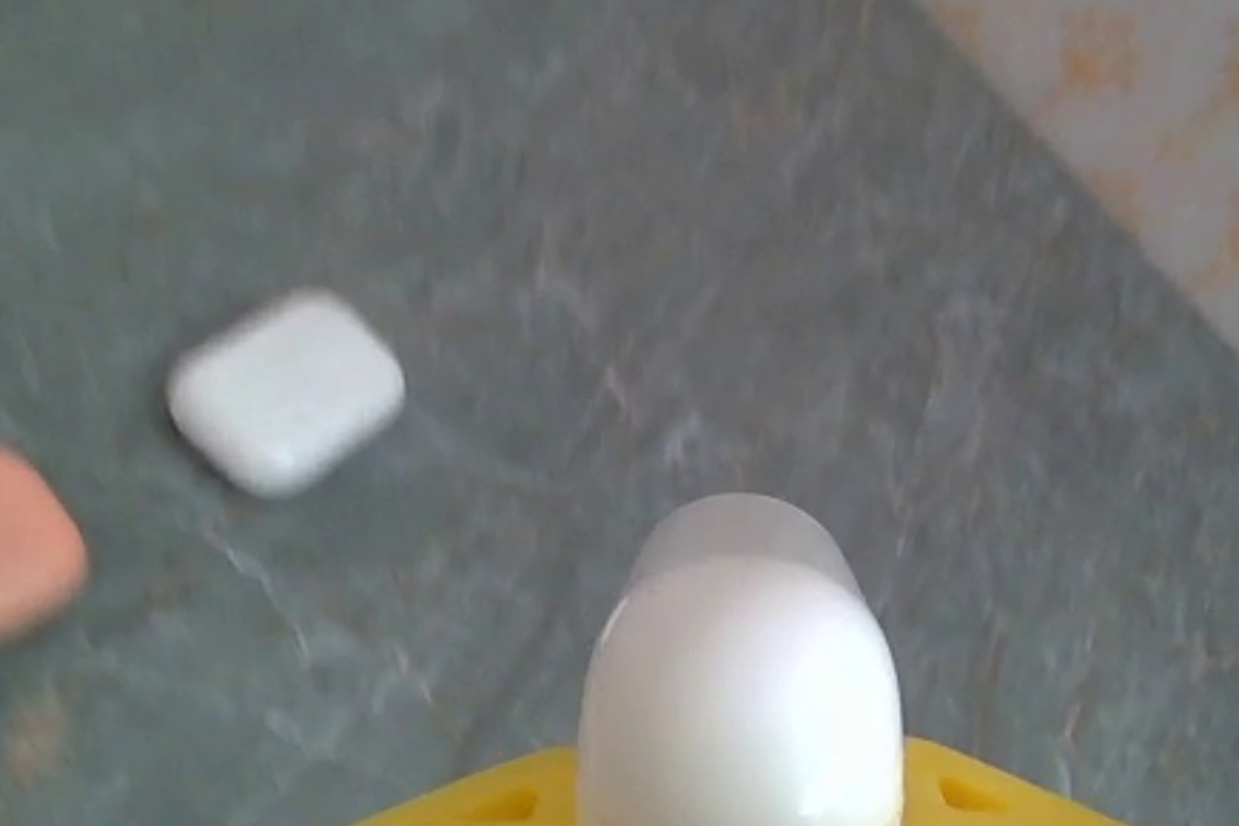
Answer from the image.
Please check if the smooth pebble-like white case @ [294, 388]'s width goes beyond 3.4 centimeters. Yes.
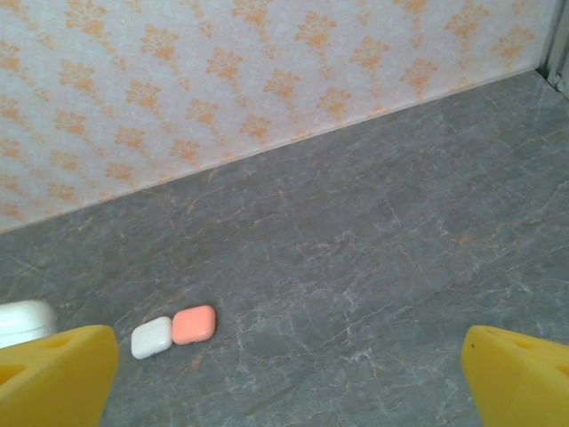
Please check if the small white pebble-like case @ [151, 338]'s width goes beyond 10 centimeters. No.
